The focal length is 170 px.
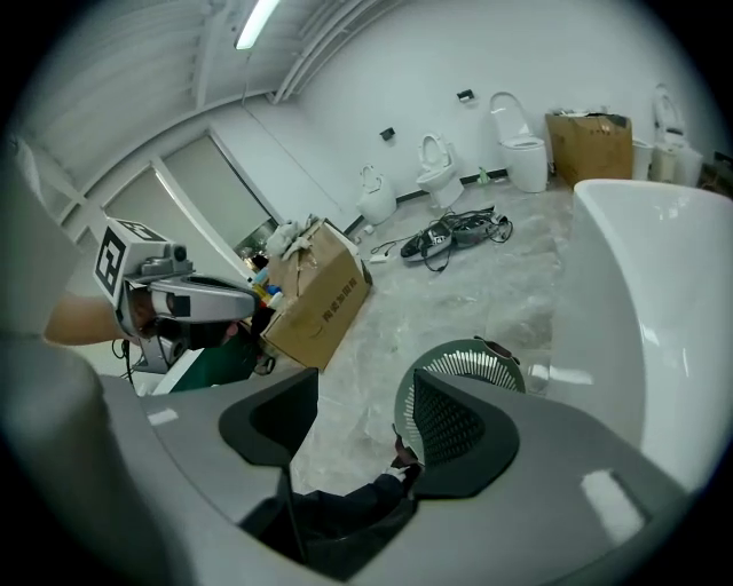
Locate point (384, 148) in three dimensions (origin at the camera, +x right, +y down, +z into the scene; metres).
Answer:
(0.241, -1.985, 2.084)

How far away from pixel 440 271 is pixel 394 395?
2.673 feet

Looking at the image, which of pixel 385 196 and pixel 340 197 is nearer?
pixel 385 196

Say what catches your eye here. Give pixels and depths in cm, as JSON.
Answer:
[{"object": "basket", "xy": [464, 369], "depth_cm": 48.7}]

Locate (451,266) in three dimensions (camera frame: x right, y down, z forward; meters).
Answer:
(0.569, -0.140, 1.096)

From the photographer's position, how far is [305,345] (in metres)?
0.953

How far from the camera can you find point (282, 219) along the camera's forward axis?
2.107m

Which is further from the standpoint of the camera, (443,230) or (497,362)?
(443,230)

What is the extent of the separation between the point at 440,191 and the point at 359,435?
83.29 inches

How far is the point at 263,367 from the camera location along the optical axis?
129.4 cm

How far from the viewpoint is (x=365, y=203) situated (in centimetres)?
231.0

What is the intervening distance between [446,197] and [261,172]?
7.571 ft

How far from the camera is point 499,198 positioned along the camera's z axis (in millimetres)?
1332

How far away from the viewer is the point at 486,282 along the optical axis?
86.7cm

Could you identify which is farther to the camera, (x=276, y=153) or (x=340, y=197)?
(x=340, y=197)

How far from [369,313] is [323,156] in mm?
2752

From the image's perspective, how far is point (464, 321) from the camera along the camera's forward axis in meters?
0.793

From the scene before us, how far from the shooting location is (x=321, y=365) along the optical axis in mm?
1019
